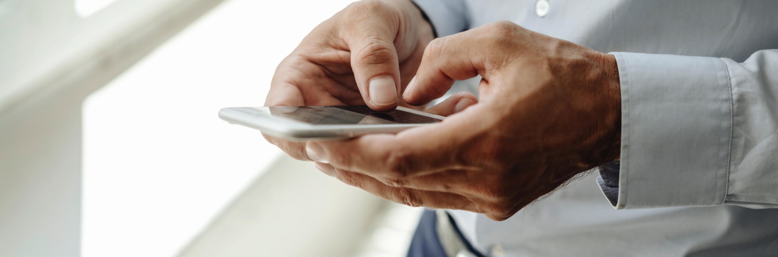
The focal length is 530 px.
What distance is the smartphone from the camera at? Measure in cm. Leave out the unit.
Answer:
30.0
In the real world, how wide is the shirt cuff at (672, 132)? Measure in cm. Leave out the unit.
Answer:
6.2
